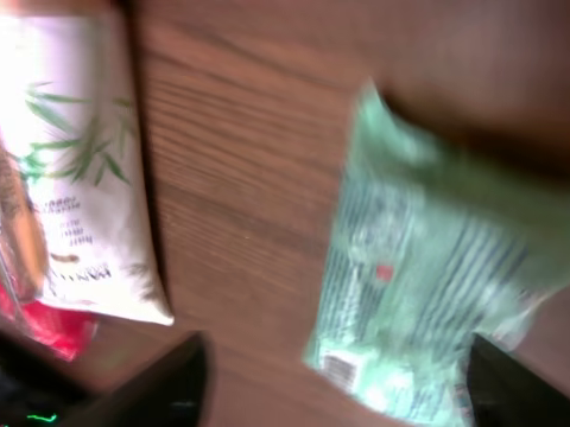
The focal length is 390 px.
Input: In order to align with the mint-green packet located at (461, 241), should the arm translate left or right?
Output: right
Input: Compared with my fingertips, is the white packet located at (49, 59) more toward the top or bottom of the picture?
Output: top
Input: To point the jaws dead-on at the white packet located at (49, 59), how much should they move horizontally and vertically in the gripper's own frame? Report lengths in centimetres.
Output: left by 9.2 centimetres; up by 6.5 centimetres
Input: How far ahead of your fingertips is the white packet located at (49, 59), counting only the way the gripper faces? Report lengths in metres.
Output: 0.059 metres
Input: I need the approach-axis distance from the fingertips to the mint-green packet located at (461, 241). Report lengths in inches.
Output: 0.9 inches
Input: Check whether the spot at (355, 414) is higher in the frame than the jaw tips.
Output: no
